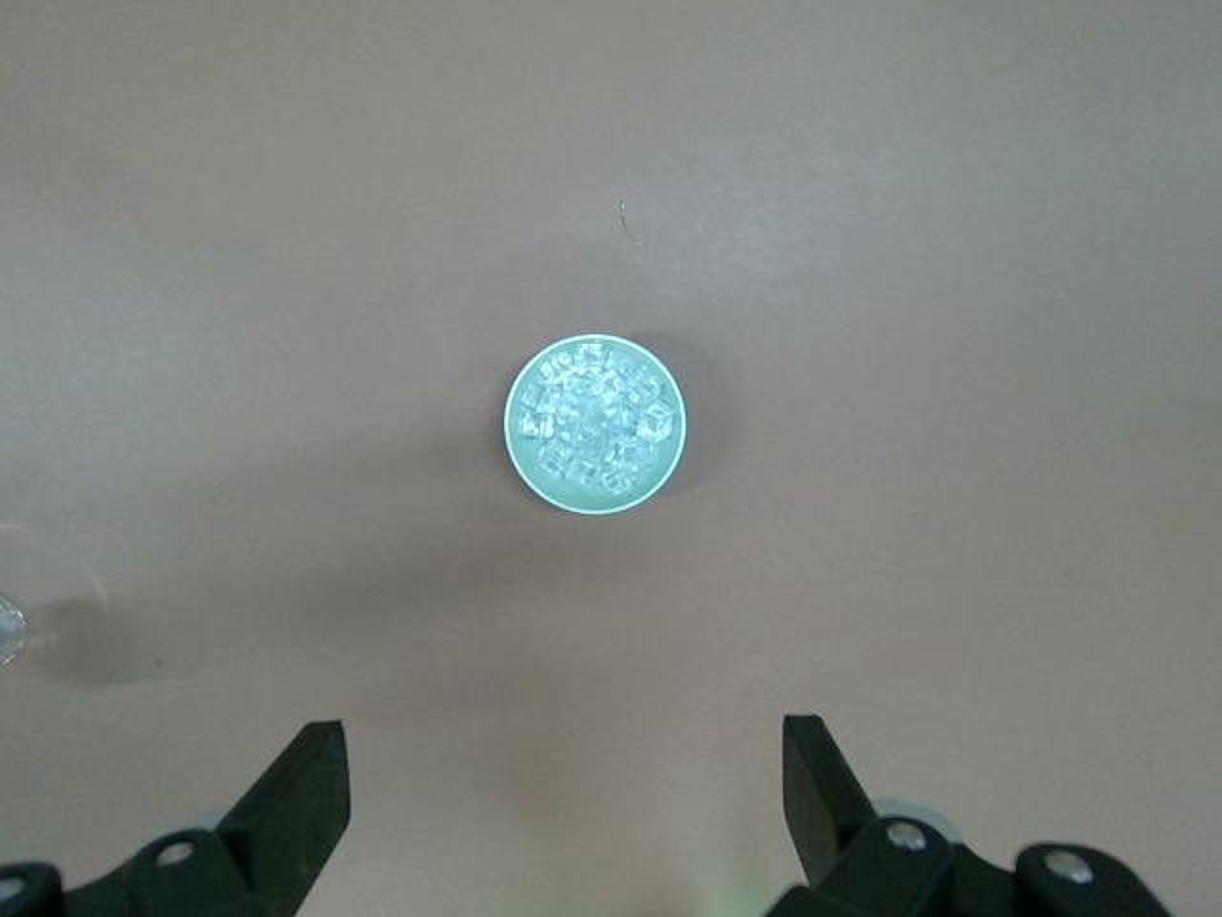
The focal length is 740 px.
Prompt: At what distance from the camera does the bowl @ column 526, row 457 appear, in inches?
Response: 22.2 inches.

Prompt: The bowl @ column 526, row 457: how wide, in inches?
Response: 5.3 inches.

